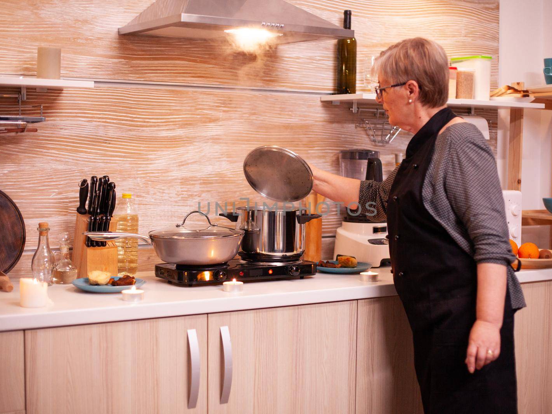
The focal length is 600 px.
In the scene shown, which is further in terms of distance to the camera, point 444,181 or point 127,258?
point 127,258

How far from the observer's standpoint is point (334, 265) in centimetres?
216

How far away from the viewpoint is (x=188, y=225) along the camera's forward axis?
2242mm

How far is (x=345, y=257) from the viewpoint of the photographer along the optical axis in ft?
7.16

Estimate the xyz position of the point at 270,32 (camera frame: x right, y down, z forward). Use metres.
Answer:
(-0.02, -0.58, 2.00)

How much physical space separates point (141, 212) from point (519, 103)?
1666 millimetres

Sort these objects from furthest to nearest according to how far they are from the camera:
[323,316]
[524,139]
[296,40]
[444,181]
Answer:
[524,139] → [296,40] → [323,316] → [444,181]

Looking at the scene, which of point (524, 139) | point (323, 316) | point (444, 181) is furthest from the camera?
point (524, 139)

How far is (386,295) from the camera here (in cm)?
196

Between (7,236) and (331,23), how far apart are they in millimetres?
1392

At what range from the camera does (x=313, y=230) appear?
230 centimetres

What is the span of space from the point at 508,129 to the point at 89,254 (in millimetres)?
2037

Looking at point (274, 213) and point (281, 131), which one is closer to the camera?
point (274, 213)

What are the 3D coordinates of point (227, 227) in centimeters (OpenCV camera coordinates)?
(-17, 7, 209)

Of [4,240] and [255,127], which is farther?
[255,127]

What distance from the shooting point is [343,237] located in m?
2.37

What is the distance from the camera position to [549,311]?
227 centimetres

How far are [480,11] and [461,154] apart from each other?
1507mm

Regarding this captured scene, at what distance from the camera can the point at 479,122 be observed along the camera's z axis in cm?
266

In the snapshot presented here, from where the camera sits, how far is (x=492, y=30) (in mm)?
2802

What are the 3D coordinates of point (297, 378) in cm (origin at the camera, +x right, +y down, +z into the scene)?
(7, 53, 184)

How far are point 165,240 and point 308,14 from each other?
884mm

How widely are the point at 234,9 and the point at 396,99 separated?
1.90 feet
